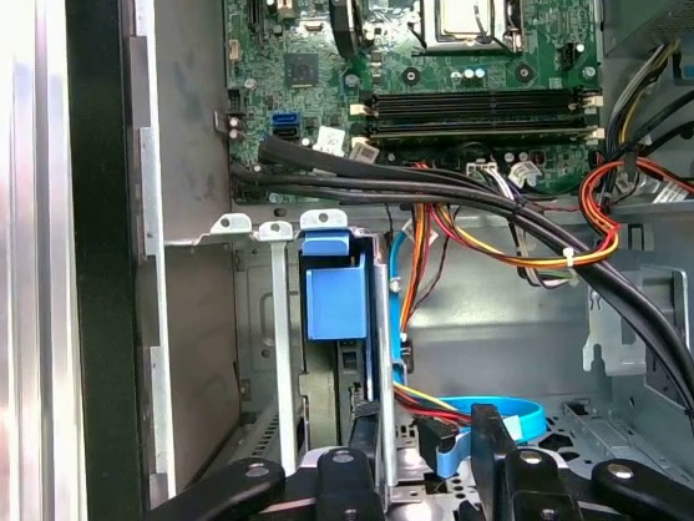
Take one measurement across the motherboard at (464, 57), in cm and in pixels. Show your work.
Actual size ~ 24.3 cm
Opposite edges: (227, 57), (598, 57)
Size in the image = 598 - 227 = 371 px
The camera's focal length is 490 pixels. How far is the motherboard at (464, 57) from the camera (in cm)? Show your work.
Depth = focal length * actual size / size in the image = 490 * 24.3 / 371 = 32.1 cm
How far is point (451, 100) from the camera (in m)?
0.316
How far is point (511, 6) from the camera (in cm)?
32.0
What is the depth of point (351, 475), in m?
0.101
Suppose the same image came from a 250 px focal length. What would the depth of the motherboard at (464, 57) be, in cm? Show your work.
Depth = focal length * actual size / size in the image = 250 * 24.3 / 371 = 16.4 cm
